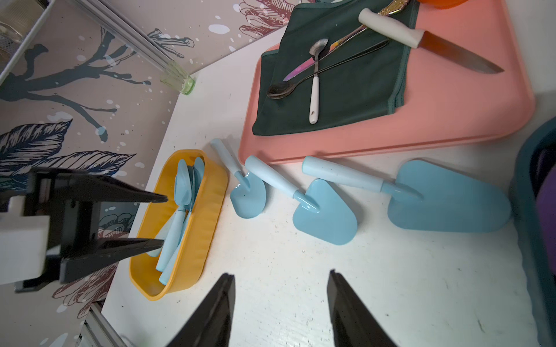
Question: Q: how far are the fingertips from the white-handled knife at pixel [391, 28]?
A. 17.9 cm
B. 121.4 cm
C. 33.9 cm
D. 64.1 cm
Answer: C. 33.9 cm

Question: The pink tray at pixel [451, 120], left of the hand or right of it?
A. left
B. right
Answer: B. right

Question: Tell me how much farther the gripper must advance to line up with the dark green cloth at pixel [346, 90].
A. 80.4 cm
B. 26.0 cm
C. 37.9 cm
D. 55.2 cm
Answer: B. 26.0 cm

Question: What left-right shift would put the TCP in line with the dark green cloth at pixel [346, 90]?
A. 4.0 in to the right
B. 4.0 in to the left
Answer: A. 4.0 in to the right

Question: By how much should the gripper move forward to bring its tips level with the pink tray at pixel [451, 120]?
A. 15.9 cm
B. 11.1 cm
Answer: A. 15.9 cm

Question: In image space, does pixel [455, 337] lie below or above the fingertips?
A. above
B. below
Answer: B. below

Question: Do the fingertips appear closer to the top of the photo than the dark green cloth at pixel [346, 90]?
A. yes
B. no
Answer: B. no

